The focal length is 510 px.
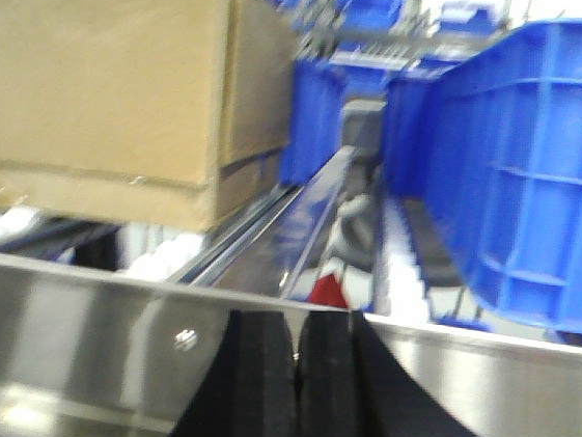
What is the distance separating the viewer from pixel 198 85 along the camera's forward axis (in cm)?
37.6

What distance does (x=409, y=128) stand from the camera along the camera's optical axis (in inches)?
29.42

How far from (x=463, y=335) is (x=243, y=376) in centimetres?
16.0

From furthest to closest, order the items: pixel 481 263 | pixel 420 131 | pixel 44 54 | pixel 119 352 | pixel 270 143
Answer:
pixel 420 131 > pixel 270 143 > pixel 44 54 > pixel 481 263 > pixel 119 352

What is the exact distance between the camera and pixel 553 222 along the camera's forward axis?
0.281 meters

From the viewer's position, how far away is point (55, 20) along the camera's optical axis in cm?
38.6

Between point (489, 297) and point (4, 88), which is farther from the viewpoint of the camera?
point (4, 88)

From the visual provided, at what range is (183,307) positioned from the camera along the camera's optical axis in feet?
0.844

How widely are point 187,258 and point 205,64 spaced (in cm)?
14.7

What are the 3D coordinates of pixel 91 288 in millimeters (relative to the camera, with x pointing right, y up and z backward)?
(-99, -35, -258)

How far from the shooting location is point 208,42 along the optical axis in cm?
36.9

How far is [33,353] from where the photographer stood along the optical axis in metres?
0.266

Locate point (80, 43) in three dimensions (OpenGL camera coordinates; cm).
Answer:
(-15.7, 13.1, -38.3)

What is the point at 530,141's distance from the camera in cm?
28.4

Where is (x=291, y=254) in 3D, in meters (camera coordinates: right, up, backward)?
(0.000, -0.023, -0.331)

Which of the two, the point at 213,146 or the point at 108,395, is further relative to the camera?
the point at 213,146

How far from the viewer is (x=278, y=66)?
55.1cm

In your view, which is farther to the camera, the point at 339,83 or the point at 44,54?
the point at 339,83

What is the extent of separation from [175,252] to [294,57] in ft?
1.122

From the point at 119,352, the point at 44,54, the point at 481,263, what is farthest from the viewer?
the point at 44,54

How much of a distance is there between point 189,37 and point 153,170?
0.333 feet

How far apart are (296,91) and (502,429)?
523 millimetres

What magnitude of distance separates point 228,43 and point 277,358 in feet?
1.077
